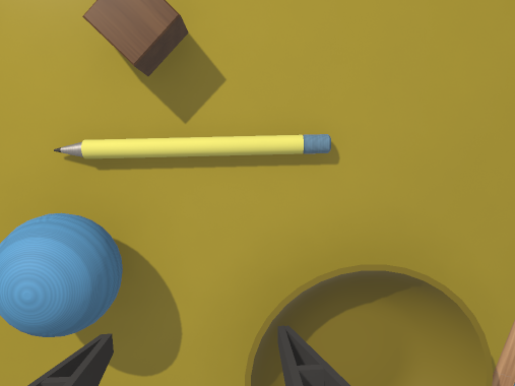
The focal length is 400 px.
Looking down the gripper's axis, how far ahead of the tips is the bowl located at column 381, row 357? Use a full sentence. In the gripper's forward direction, the gap from the tips to the bowl measures 7.9 centimeters.
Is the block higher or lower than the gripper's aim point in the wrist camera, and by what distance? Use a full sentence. Relative to where the jaws point in the wrist view, the block is 11.6 centimeters up.
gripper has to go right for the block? no
